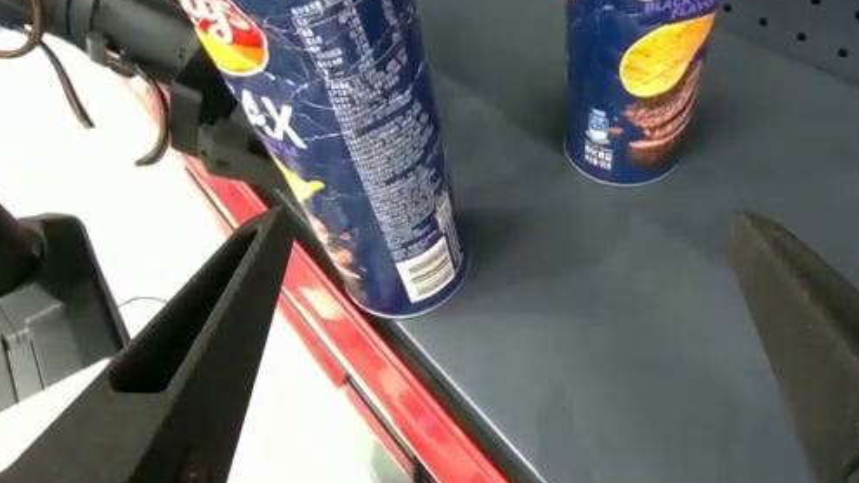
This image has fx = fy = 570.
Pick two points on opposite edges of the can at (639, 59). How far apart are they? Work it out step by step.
True size ≈ 5.7 cm
Endpoints: (568, 59), (703, 59)
Size in pixels = 703 − 568 = 135 px
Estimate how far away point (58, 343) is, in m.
0.487
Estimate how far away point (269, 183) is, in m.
0.321
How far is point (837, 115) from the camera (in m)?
0.310
